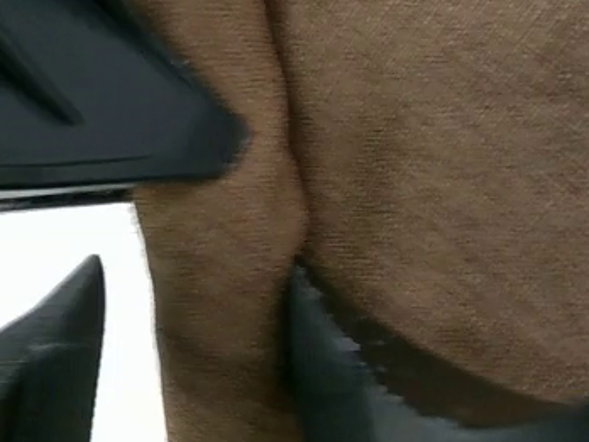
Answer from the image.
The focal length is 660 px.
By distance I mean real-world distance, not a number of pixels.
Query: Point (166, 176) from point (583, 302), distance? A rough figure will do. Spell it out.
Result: Eight centimetres.
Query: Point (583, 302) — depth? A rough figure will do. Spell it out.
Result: Fourteen centimetres.
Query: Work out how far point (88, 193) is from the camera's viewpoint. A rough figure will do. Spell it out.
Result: Twelve centimetres.
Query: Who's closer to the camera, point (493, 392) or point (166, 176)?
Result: Point (493, 392).
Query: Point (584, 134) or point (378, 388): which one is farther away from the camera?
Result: Point (584, 134).
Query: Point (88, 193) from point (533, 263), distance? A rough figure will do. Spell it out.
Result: Nine centimetres.
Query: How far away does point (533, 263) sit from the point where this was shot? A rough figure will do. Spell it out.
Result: Fourteen centimetres.
